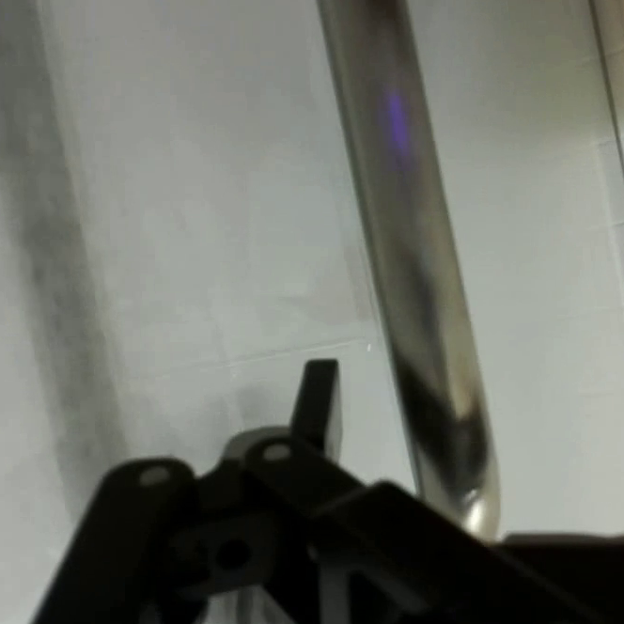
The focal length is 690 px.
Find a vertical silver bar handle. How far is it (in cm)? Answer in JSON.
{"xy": [404, 228], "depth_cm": 15.1}
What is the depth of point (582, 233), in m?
0.912
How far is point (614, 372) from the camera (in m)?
0.939
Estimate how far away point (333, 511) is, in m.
0.093
